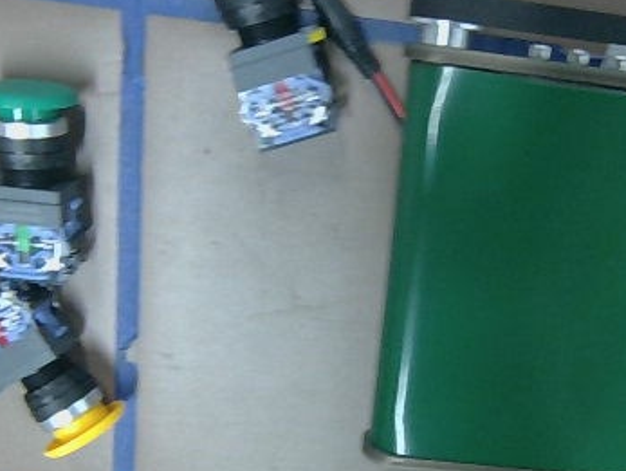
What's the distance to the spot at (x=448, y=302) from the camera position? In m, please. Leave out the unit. 0.304
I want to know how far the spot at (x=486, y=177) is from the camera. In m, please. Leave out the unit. 0.293
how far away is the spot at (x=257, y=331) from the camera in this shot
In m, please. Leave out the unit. 0.389
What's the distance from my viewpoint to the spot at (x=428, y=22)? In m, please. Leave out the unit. 0.284
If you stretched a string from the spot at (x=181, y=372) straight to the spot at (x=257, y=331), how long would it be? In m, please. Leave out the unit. 0.041
